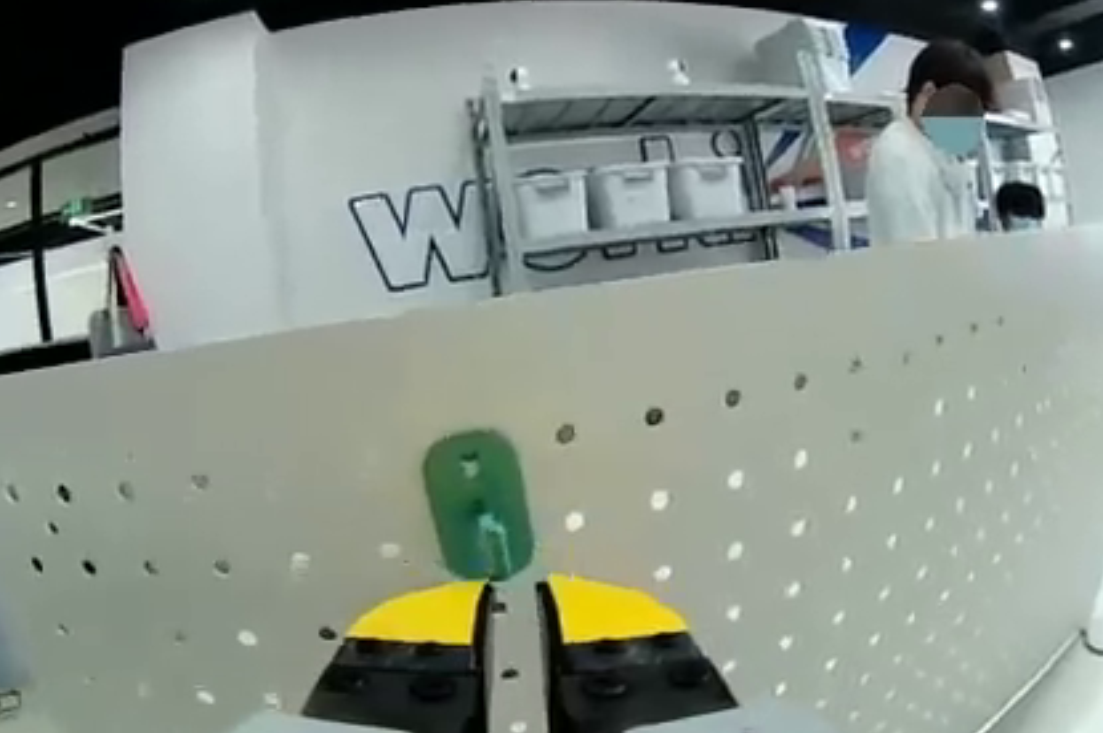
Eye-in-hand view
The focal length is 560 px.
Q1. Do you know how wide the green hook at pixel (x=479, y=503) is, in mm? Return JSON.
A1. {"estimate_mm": 27}

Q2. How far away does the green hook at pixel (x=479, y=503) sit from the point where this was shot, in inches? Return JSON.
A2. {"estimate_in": 5.7}

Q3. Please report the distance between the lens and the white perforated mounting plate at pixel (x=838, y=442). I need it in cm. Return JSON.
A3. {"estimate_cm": 16.3}

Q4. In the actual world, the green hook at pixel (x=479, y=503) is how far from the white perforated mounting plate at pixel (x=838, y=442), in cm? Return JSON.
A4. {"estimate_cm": 12.1}

